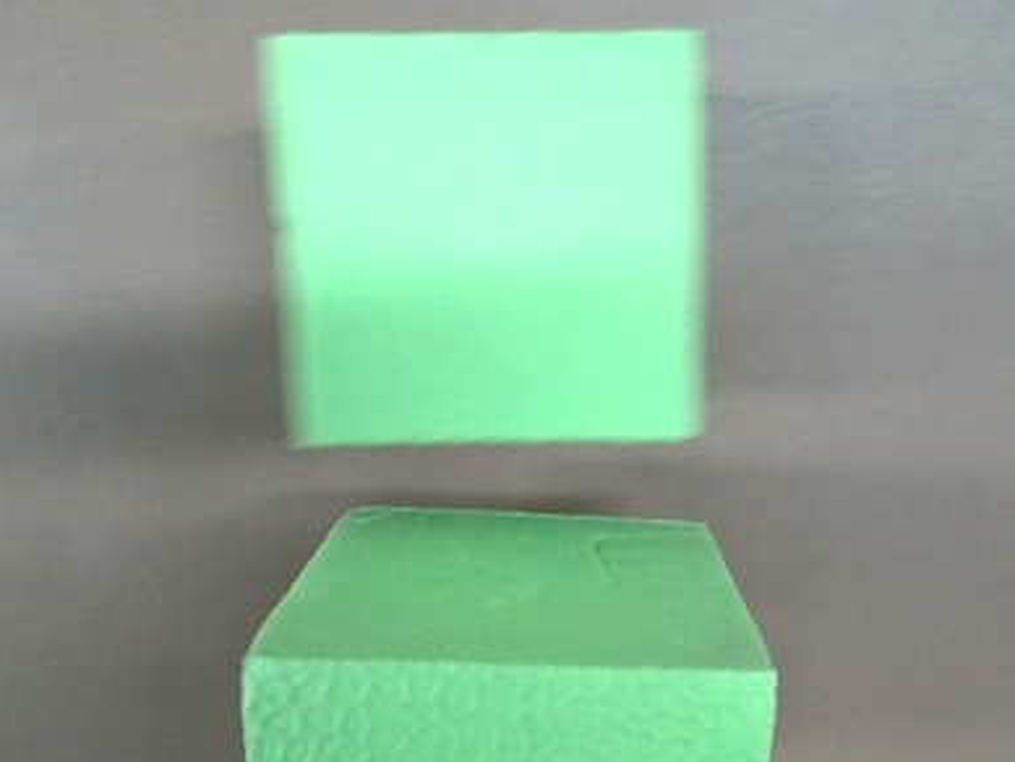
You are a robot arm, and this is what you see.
**I'd like to know the width of the green block at pixel [489, 212]. Use cm.**
6.2 cm

